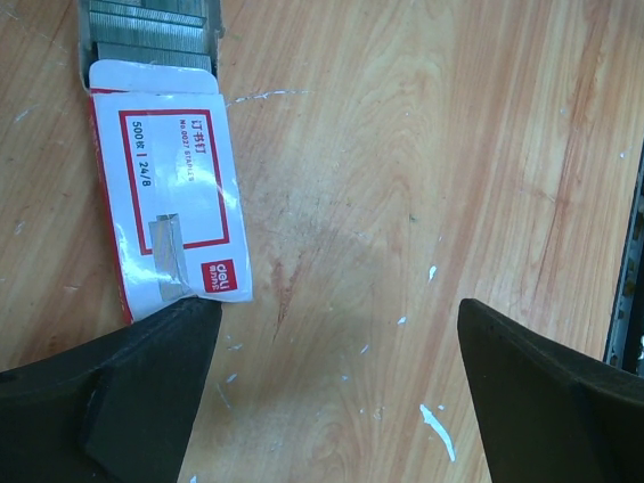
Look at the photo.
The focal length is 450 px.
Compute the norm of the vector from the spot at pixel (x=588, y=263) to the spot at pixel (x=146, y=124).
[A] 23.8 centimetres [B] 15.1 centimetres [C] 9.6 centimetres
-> A
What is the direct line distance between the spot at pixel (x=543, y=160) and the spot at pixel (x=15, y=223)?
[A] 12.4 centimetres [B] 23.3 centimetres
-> B
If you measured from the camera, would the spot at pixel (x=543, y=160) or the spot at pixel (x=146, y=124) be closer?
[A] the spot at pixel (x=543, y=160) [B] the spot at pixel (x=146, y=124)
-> B
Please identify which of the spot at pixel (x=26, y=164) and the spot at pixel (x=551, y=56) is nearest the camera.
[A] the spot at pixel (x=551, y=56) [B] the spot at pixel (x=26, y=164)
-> B
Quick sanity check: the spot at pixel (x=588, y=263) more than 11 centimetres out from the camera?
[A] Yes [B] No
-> A
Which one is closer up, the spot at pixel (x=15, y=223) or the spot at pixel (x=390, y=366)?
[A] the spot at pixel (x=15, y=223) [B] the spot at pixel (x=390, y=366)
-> A
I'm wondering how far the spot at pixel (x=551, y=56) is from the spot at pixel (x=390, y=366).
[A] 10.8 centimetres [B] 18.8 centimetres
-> B
